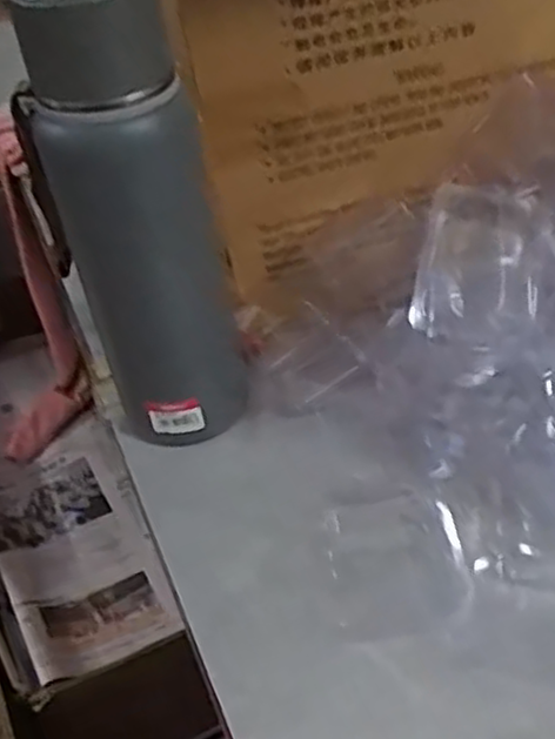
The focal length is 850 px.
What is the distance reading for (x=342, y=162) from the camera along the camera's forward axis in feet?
1.822

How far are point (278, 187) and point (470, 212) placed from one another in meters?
0.125

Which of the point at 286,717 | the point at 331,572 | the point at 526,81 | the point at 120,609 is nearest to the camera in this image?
the point at 286,717

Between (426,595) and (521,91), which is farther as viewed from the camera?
(521,91)

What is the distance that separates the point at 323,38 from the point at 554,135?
173mm

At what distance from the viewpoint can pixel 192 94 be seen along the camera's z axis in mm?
472

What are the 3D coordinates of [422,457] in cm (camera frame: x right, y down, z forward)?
(8.6, 5.2, 50.2)

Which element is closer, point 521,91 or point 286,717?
point 286,717

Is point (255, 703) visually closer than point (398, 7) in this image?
Yes

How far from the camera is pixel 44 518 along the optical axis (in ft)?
3.320

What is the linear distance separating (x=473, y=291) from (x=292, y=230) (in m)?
0.131

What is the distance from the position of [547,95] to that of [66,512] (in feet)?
2.349

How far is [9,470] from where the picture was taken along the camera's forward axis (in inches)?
42.47

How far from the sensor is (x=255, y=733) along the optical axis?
0.403 metres

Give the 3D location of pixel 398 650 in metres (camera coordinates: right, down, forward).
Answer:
(0.061, 0.143, 0.427)

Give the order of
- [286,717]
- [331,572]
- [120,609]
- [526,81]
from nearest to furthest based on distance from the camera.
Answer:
[286,717] < [331,572] < [526,81] < [120,609]

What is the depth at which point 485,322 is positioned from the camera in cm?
50.5

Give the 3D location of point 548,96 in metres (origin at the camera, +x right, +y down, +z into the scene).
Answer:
(0.176, -0.177, 0.553)

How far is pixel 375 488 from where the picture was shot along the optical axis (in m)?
0.497

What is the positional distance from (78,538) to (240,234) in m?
0.542

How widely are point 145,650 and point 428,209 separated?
0.516 m

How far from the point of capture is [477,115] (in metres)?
0.554

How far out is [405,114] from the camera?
54.7 centimetres
